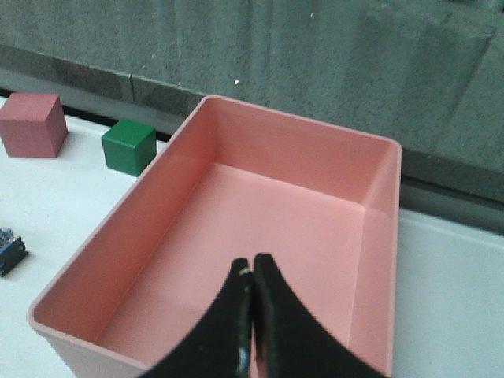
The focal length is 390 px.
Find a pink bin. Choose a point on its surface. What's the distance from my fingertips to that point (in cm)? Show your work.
Where the fingertips would meet: at (259, 286), depth: about 11.7 cm
Pink bin: at (250, 180), depth: about 51.8 cm
Forward = object depth - fingertip depth = 51.8 - 11.7 = 40.1 cm
Right of the fingertips: about -0.1 cm
Down from the fingertips: about -3.1 cm
Distance = sqrt(forward^2 + right^2 + down^2) = sqrt(40.1^2 + (-0.1)^2 + (-3.1)^2) = 40.2 cm
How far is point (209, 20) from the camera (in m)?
0.670
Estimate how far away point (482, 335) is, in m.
0.390
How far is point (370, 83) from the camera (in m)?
0.566
